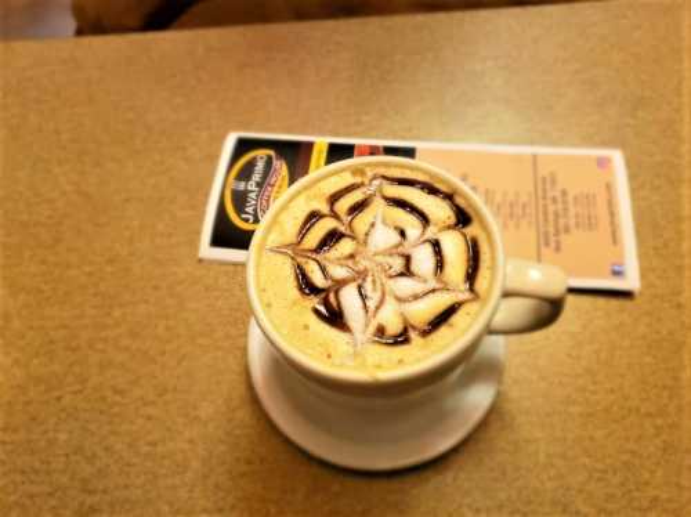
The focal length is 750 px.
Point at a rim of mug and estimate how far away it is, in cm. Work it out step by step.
Pixel: (395, 372)
Edges: (249, 284), (503, 278)
Span in the image = sqrt((503 - 249)^2 + (284 - 278)^2) = 254 px
Real span ≈ 10.7 cm
Distance = focal length * real span / span in the image = 750 * 10.7 / 254 = 31.6 cm
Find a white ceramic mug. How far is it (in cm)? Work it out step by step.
Pixel: (499, 314)
Edges: (250, 297), (563, 297)
Span in the image = 563 - 250 = 313 px
Real span ≈ 13.6 cm
Distance = focal length * real span / span in the image = 750 * 13.6 / 313 = 32.6 cm
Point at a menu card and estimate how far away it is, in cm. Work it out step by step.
Pixel: (506, 179)
Edges: (216, 174), (630, 216)
Span in the image = sqrt((630 - 216)^2 + (216 - 174)^2) = 416 px
Real span ≈ 25.1 cm
Distance = focal length * real span / span in the image = 750 * 25.1 / 416 = 45.3 cm
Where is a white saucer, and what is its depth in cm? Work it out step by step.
Pixel: (375, 416)
Edges: (264, 408), (485, 414)
Span in the image = sqrt((485 - 264)^2 + (414 - 408)^2) = 221 px
Real span ≈ 10.9 cm
Distance = focal length * real span / span in the image = 750 * 10.9 / 221 = 37.0 cm
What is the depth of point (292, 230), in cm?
36.0
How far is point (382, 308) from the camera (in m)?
0.338
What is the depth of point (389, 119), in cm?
50.2
